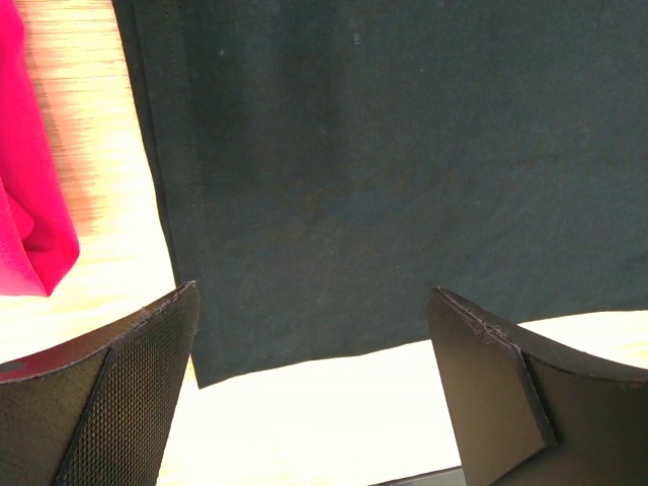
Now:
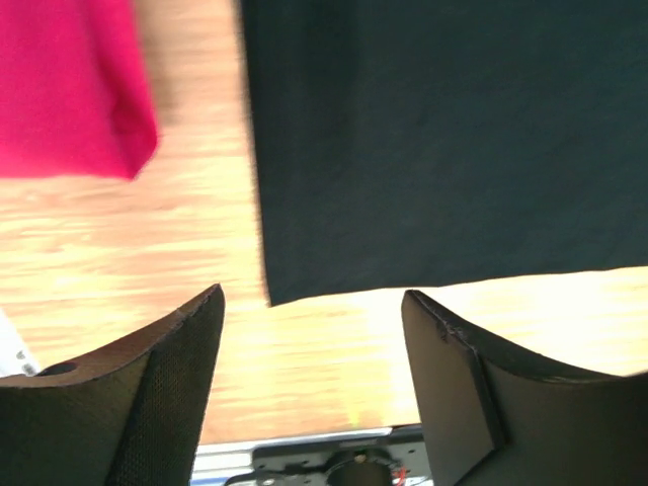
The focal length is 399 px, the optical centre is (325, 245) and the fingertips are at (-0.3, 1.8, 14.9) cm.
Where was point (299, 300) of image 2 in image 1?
[228, 379]
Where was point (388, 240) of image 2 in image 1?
[305, 318]
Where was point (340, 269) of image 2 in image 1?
[265, 348]
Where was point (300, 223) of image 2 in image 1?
[221, 309]
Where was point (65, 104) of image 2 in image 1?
out of view
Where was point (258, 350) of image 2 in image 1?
[192, 432]
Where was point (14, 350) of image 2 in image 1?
out of view
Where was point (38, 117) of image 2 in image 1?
out of view
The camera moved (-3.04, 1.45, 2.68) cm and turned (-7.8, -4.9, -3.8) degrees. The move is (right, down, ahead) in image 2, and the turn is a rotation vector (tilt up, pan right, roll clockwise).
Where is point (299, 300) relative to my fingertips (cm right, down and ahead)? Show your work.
Match in image 1: (228, 379)
Lens distortion: small
Without the rotation = (228, 379) rotated by (7.8, 4.9, 3.8) degrees = (260, 314)
Shift in x = 260 - 299 = -39 px
Pixels from centre = 260 - 325 = -65 px
Depth = (focal length × move right - pixels from centre × move ahead) / shift = (399 × (-3.04) - (-65) × 2.68) / (-39) = (-1212.96 - (-174.2)) / (-39) = -1038.76 / (-39) = 26.6 cm
Right of the camera = (x - centre x) × depth / focal length = (299 - 325) × 26.6 / 399 = -1.7 cm
Down from the camera = (y - centre y) × depth / focal length = (300 - 245) × 26.6 / 399 = 3.7 cm
Offset = (right, down, depth) - fingertips = (-1.7, 3.7, 26.6) - (-0.3, 1.8, 14.9) = (-1.4, 1.9, 11.7) cm
Between the fingers? no
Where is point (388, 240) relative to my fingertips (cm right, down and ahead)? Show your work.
Match in image 1: (305, 318)
Lens distortion: small
Without the rotation = (305, 318) rotated by (7.8, 4.9, 3.8) degrees = (336, 263)
Shift in x = 336 - 388 = -52 px
Pixels from centre = 336 - 325 = 11 px
Depth = (focal length × move right - pixels from centre × move ahead) / shift = (399 × (-3.04) - 11 × 2.68) / (-52) = (-1212.96 - 29.48) / (-52) = -1242.44 / (-52) = 23.9 cm
Right of the camera = (x - centre x) × depth / focal length = (388 - 325) × 23.9 / 399 = 3.8 cm
Down from the camera = (y - centre y) × depth / focal length = (240 - 245) × 23.9 / 399 = -0.3 cm
Offset = (right, down, depth) - fingertips = (3.8, -0.3, 23.9) - (-0.3, 1.8, 14.9) = (4.1, -2.1, 9.0) cm
Between the fingers? no
